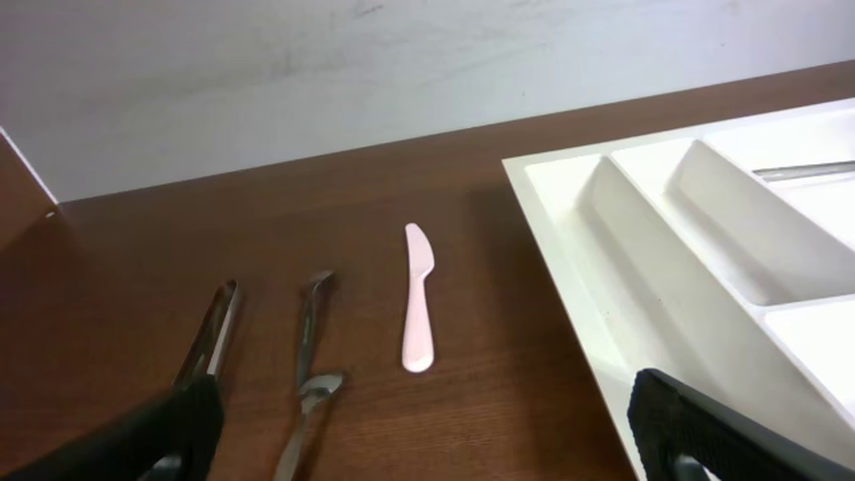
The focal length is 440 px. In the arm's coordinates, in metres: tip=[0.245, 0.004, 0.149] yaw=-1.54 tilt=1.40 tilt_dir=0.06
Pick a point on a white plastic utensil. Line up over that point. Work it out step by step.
White plastic utensil: at (417, 353)
Going straight down, the gripper lands: below the image
Offset right in the image ≈ -0.034 m
Offset up in the image ≈ 0.141 m
Image right, in the arm's axes = (cos(yaw), sin(yaw)) = (cos(-1.54), sin(-1.54)) = (0.031, -1.000)
Image up, in the arm's axes = (-sin(yaw), cos(yaw)) = (1.000, 0.031)
Move = offset right × image right + offset up × image up = -0.034 × (0.031, -1.000) + 0.141 × (1.000, 0.031) = (0.140, 0.038) m
New position = tip + move = (0.245, 0.004) + (0.140, 0.038) = (0.385, 0.042) m
Distance to move = √(0.140² + 0.038²) = 0.145 m
Lined up already (within 0.02 m)? 0.145 ≥ 0.02, so no
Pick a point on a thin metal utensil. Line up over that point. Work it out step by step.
Thin metal utensil: at (322, 279)
Going straight down, the gripper lands: below the image
Offset right in the image ≈ -0.122 m
Offset up in the image ≈ 0.233 m
Image right, in the arm's axes = (cos(yaw), sin(yaw)) = (cos(-1.54), sin(-1.54)) = (0.031, -1.000)
Image up, in the arm's axes = (-sin(yaw), cos(yaw)) = (1.000, 0.031)
Move = offset right × image right + offset up × image up = -0.122 × (0.031, -1.000) + 0.233 × (1.000, 0.031) = (0.229, 0.129) m
New position = tip + move = (0.245, 0.004) + (0.229, 0.129) = (0.474, 0.133) m
Distance to move = √(0.229² + 0.129²) = 0.263 m
Lined up already (within 0.02 m)? 0.263 ≥ 0.02, so no
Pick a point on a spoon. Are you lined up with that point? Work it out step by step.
Spoon: at (322, 386)
Going straight down, the gripper lands: below the image
Offset right in the image ≈ -0.098 m
Offset up in the image ≈ 0.120 m
Image right, in the arm's axes = (cos(yaw), sin(yaw)) = (cos(-1.54), sin(-1.54)) = (0.031, -1.000)
Image up, in the arm's axes = (-sin(yaw), cos(yaw)) = (1.000, 0.031)
Move = offset right × image right + offset up × image up = -0.098 × (0.031, -1.000) + 0.120 × (1.000, 0.031) = (0.117, 0.102) m
New position = tip + move = (0.245, 0.004) + (0.117, 0.102) = (0.362, 0.106) m
Distance to move = √(0.117² + 0.102²) = 0.155 m
Lined up (within 0.02 m)? 0.155 ≥ 0.02, so no
